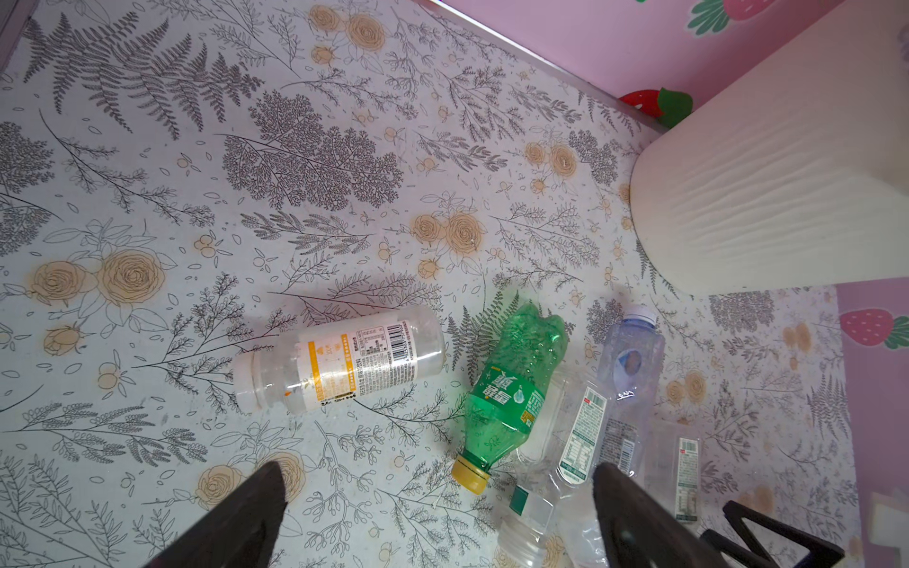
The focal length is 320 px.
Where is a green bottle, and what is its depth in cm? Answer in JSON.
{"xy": [509, 391], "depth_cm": 26.5}
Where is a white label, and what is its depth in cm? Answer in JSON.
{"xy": [575, 460], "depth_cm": 27.6}
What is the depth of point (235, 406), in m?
0.250
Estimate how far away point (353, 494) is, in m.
0.269
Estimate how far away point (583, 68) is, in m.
0.441
